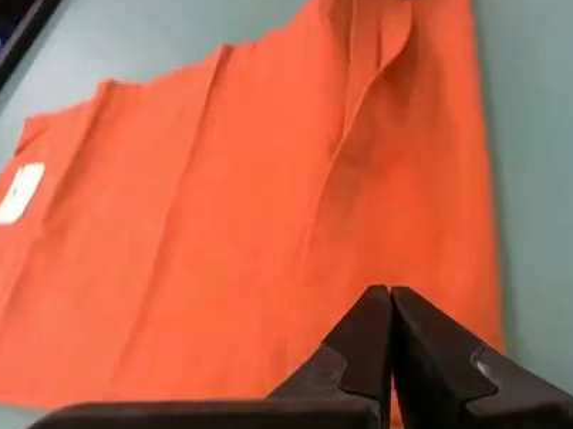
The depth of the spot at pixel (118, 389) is 8.6 in.
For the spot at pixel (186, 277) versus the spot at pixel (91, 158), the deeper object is the spot at pixel (91, 158).
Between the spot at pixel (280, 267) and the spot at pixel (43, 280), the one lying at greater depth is the spot at pixel (43, 280).
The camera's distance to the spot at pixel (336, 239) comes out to 7.5 in.
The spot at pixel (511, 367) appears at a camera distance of 2.5 in.
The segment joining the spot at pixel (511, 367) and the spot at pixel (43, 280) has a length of 12.1 in.
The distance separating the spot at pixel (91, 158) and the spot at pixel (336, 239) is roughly 9.2 in.
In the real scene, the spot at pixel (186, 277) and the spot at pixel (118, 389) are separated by 2.3 in, point to point.
